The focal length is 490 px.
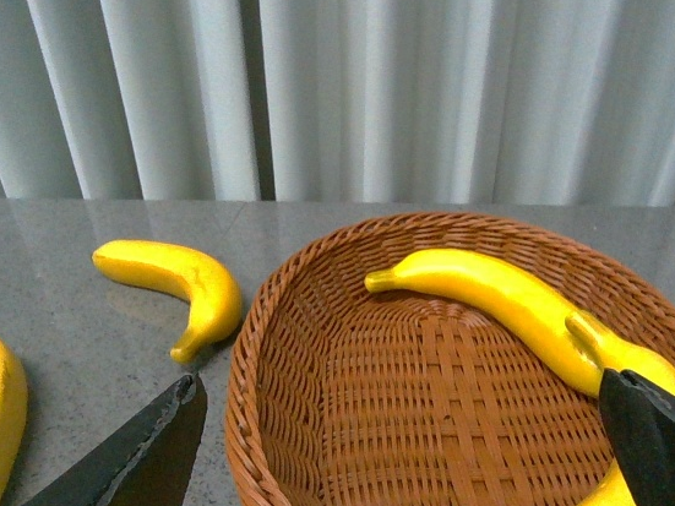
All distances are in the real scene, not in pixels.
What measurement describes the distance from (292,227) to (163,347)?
23.2cm

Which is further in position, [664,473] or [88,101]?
[88,101]

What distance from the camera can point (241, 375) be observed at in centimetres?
24.3

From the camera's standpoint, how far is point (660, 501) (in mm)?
80

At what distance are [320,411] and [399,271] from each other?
13.5 cm

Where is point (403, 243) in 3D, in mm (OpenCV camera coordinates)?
(55, -8, 402)

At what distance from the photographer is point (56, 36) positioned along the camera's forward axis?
563 millimetres

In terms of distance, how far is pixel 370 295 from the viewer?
38.9 cm

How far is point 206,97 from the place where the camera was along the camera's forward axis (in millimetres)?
613

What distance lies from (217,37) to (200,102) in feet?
0.318

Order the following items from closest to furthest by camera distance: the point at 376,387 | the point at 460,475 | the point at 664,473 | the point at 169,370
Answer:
the point at 664,473 < the point at 460,475 < the point at 376,387 < the point at 169,370

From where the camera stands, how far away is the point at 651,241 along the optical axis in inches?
20.11

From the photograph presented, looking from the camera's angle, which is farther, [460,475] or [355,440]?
[355,440]

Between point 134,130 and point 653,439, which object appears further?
point 134,130

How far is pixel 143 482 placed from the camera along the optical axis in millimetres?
73

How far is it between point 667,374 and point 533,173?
0.436 m

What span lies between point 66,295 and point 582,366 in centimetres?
41.3

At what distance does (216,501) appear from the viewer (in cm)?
24.8

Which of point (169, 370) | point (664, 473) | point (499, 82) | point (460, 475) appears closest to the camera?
point (664, 473)

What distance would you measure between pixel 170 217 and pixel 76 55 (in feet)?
0.707

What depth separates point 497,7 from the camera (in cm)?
53.1

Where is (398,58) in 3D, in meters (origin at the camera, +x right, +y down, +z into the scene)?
(0.069, -0.221, 0.560)

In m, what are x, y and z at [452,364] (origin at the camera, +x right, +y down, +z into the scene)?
(0.077, 0.075, 0.324)
